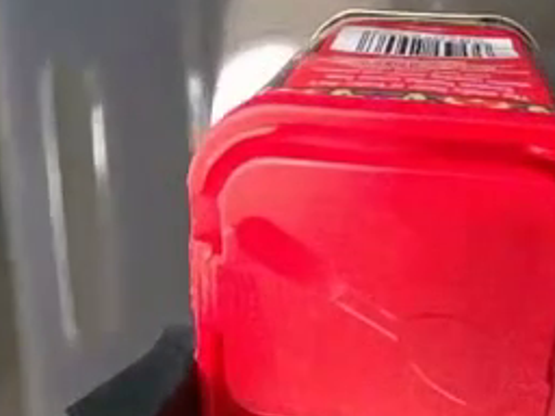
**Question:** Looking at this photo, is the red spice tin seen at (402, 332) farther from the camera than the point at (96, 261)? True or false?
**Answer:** false

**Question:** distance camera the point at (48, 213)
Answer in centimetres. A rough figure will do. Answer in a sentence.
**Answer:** In camera coordinates, the point at (48, 213) has a depth of 20 cm.

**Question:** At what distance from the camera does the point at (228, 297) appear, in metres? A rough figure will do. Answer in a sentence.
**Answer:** Looking through the camera, the point at (228, 297) is about 0.08 m away.

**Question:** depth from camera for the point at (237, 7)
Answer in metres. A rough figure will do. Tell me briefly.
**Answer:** The point at (237, 7) sits 0.18 m from the camera.

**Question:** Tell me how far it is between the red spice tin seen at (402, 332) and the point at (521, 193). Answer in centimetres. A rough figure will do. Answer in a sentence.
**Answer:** The segment joining the red spice tin seen at (402, 332) and the point at (521, 193) has a length of 2 cm.

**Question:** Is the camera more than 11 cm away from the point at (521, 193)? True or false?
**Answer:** false

